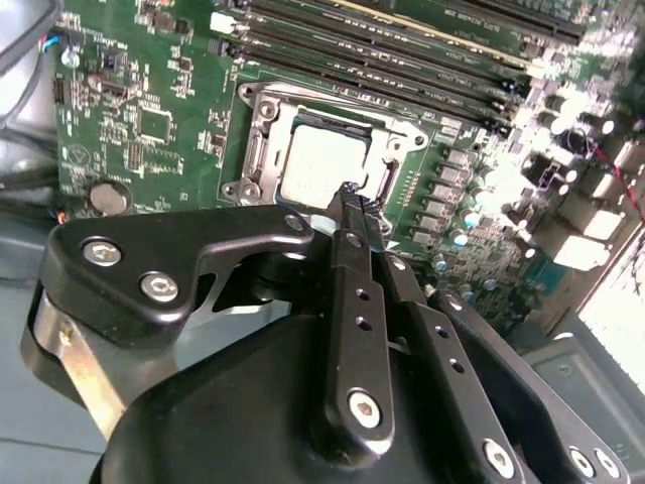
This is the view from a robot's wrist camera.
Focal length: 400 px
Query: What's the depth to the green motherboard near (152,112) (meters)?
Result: around 0.209 meters
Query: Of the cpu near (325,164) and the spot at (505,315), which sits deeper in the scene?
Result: the spot at (505,315)
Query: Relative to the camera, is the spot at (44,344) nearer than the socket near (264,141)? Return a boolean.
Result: true
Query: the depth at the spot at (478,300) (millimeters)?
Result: around 271 millimeters
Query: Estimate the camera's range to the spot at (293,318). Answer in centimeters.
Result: around 8.6 centimeters
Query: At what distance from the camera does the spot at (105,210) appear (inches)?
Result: around 9.1 inches
